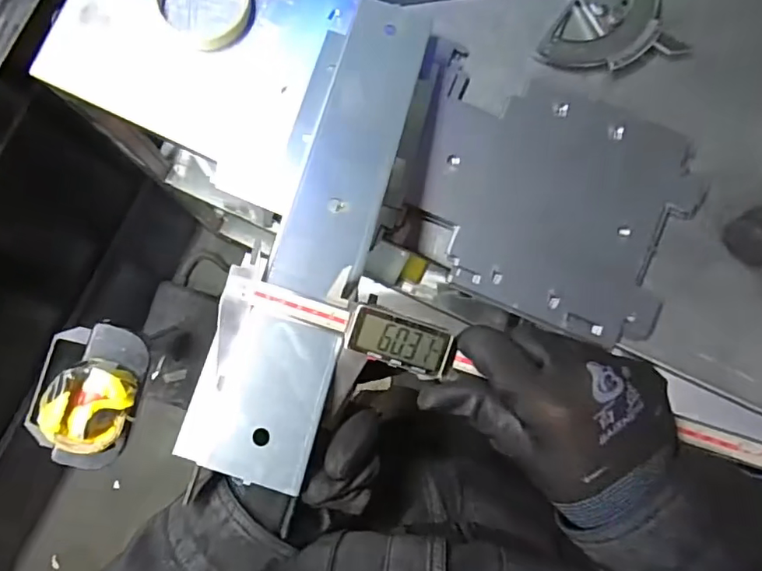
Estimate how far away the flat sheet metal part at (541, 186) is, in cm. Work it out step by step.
Edge pixels: (432, 97), (705, 198)
Physical size ~ 24.4 cm
Apparent size = sqrt((705 - 432)**2 + (198 - 97)**2) = 291 px
Focal length ~ 540 px
Depth = focal length * physical size / apparent size = 540 * 24.4 / 291 = 45.3 cm
